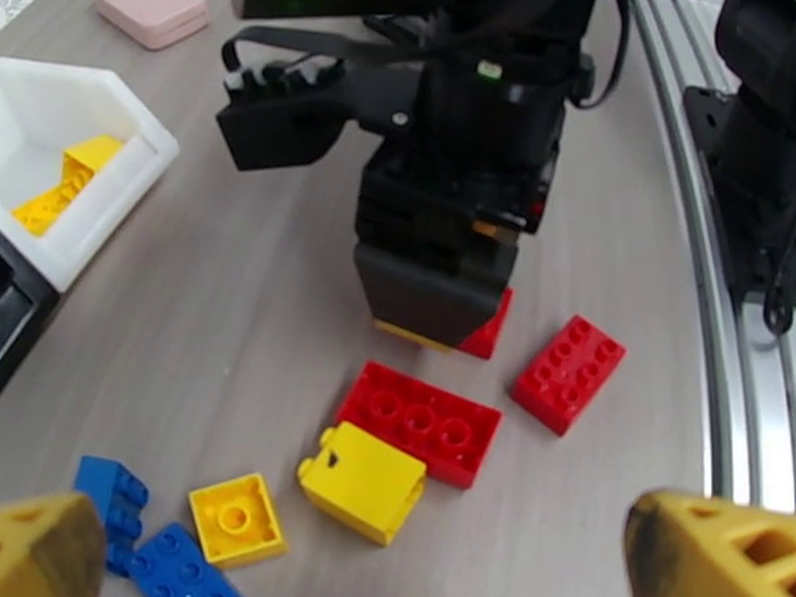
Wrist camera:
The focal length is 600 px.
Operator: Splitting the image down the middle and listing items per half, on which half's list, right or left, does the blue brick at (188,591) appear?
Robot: Left.
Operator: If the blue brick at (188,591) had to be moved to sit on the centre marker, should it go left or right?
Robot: Right.
